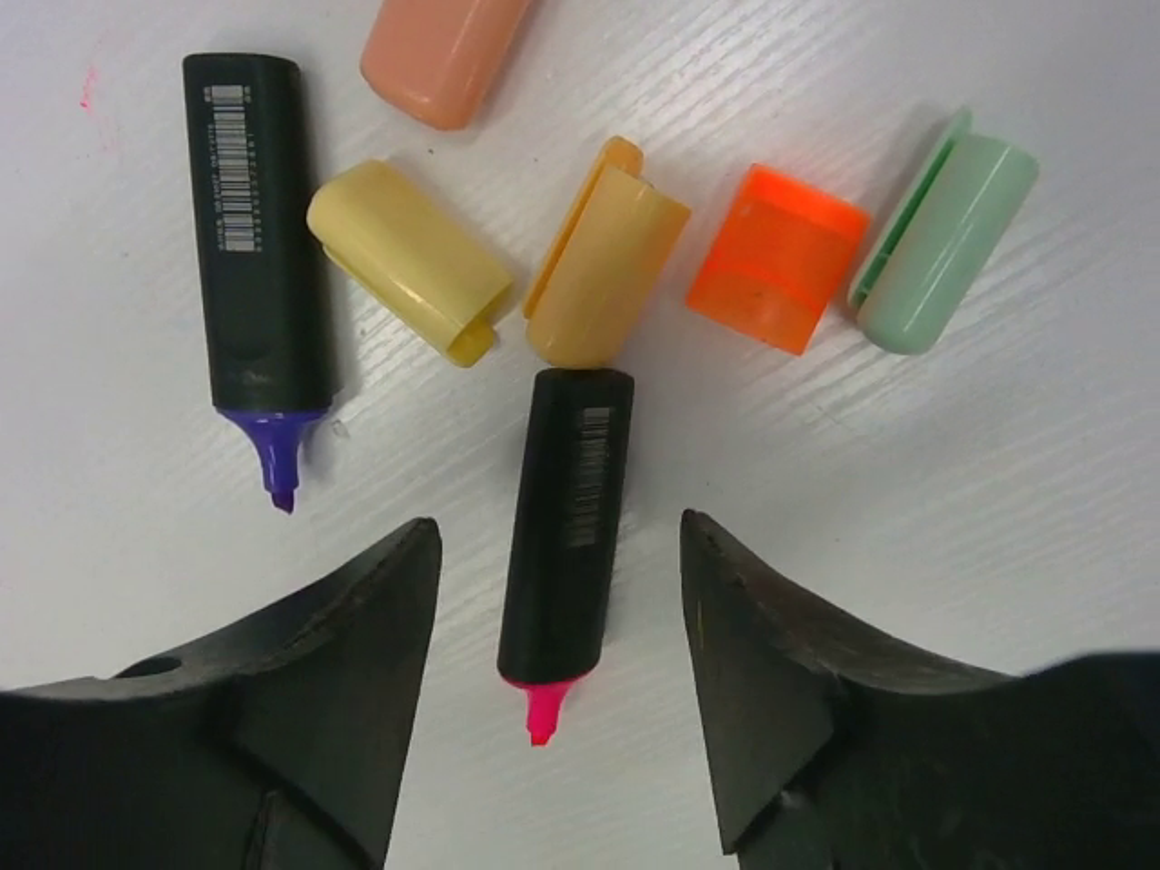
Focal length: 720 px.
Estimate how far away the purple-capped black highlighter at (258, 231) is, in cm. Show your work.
Actual size ≈ 9.9 cm
Edges: (241, 54), (285, 512)
Size in pixels = √((285 - 241)² + (512 - 54)²) = 460 px
Depth = focal length · actual size / size in pixels = 720 · 9.9 / 460 = 15.5 cm
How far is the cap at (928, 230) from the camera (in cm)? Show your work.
Actual size ≈ 1.9 cm
Edges: (896, 210), (983, 265)
Size in pixels = √((983 - 896)² + (265 - 210)²) = 103 px
Depth = focal length · actual size / size in pixels = 720 · 1.9 / 103 = 13.3 cm
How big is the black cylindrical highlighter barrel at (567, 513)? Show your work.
Actual size ≈ 7.4 cm
Edges: (546, 681), (586, 372)
Size in pixels = √((586 - 546)² + (681 - 372)²) = 312 px
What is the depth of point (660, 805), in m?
0.204
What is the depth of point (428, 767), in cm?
20.7
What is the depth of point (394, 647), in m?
0.114
